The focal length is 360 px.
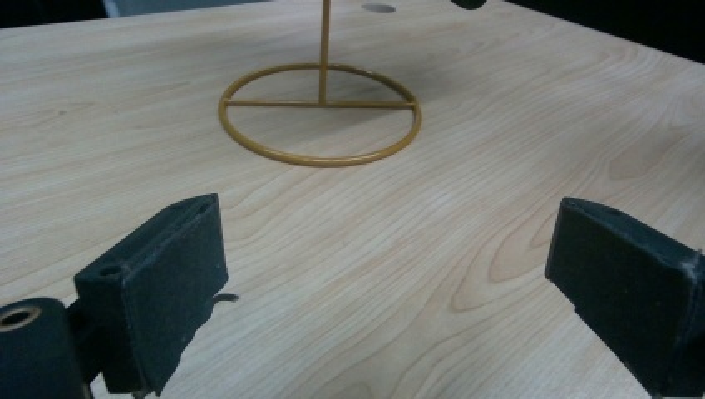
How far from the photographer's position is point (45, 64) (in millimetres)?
312

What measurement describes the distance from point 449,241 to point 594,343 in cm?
7.8

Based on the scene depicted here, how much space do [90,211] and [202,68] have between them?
0.618 ft

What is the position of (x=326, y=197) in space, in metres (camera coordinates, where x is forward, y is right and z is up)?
(0.216, -0.015, 0.002)

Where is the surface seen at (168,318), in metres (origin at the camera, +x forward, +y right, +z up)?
(0.070, -0.036, -0.023)

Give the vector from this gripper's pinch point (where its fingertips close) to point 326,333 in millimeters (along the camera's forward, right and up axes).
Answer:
(39, -21, -49)

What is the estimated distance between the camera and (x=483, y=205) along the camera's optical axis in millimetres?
222

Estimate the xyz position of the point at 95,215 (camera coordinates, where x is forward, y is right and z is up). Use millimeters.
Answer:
(190, -136, -8)

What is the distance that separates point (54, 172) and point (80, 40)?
0.730 feet

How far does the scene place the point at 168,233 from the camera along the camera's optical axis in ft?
0.240

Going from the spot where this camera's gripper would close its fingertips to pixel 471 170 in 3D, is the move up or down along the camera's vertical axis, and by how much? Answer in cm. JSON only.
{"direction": "up", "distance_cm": 2.8}

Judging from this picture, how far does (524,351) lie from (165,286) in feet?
0.481

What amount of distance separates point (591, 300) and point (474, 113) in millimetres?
254

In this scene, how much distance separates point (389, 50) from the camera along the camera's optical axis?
403 millimetres

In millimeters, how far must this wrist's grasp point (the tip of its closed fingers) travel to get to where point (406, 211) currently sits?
101

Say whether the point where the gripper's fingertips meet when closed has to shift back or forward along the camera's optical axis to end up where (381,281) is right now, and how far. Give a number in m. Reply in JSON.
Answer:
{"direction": "forward", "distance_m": 0.061}

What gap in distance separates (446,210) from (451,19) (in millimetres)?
410

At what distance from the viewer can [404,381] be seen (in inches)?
5.53

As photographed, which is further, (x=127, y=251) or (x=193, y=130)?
(x=193, y=130)

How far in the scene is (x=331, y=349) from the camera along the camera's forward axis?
148mm

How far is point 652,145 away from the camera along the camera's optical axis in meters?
0.295

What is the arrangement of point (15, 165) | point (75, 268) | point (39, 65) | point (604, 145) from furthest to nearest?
point (39, 65) > point (604, 145) > point (15, 165) > point (75, 268)

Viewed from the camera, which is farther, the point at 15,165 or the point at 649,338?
the point at 15,165

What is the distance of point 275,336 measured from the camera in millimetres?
150

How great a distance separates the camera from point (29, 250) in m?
0.171

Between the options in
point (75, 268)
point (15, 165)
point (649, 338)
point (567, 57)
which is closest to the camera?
point (649, 338)

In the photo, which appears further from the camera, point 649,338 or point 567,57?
point 567,57
